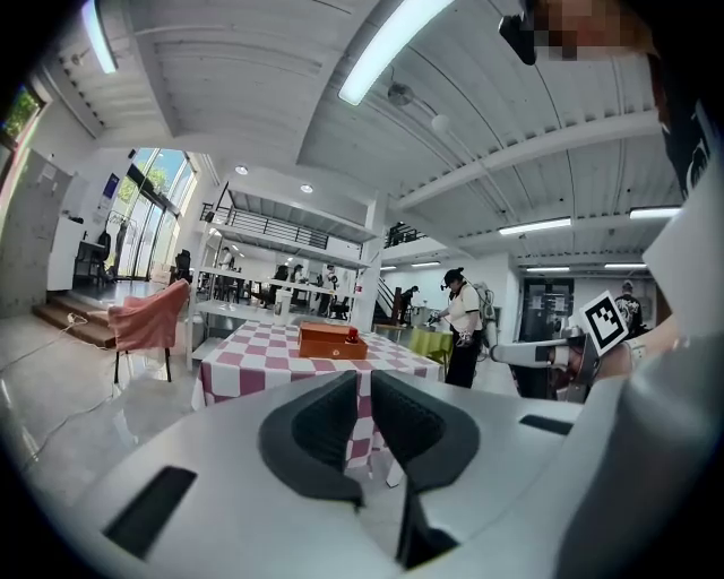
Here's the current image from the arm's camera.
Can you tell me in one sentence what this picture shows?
A gripper with two dark fingers points toward a table with a checkered cloth and an orange-brown box on it, inside a large bright room where several people are busy.
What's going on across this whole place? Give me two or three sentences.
This is a spacious indoor workspace with a white ceiling, long strip lights and tall windows on the left. A table with a checkered cloth stands in the middle, with a chair draped in pinkish fabric to its left and white shelving behind it. Several people are standing around in the background, and a black-and-white square marker is visible on the right.
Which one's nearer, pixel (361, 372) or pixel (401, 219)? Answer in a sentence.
It looks like pixel (361, 372) is nearer.
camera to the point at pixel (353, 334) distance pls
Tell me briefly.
2.0 ft.
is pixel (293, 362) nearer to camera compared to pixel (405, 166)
yes
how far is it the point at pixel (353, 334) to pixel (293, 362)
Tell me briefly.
Close to 0.7 ft.
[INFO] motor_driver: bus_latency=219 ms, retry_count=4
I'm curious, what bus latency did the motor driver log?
219 ms
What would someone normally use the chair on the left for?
Sitting on
